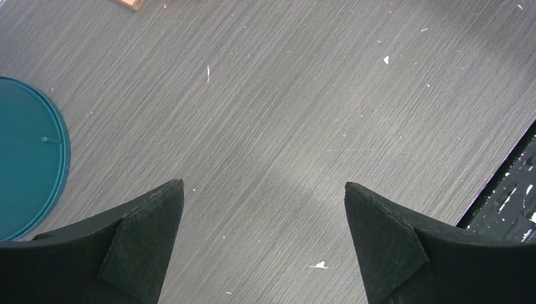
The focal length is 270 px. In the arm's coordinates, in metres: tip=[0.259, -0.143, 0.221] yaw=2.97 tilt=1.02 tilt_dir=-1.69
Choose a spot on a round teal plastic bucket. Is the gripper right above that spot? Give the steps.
Round teal plastic bucket: pixel (25, 164)
Where the gripper would land: (280, 190)
Error right in the image ≈ -0.327 m
Error up in the image ≈ 0.033 m
Image right, in the arm's axes = (cos(yaw), sin(yaw)) = (cos(2.97), sin(2.97)) = (-0.985, 0.171)
Image up, in the arm's axes = (-sin(yaw), cos(yaw)) = (-0.171, -0.985)
Move = error right × image right + error up × image up = -0.327 × (-0.985, 0.171) + 0.033 × (-0.171, -0.985) = (0.316, -0.088) m
New position = tip + move = (0.259, -0.143) + (0.316, -0.088) = (0.575, -0.231) m
Length of the move = √(0.316² + (-0.088)²) = 0.328 m
Lined up (within 0.02 m)? 0.328 ≥ 0.02, so no
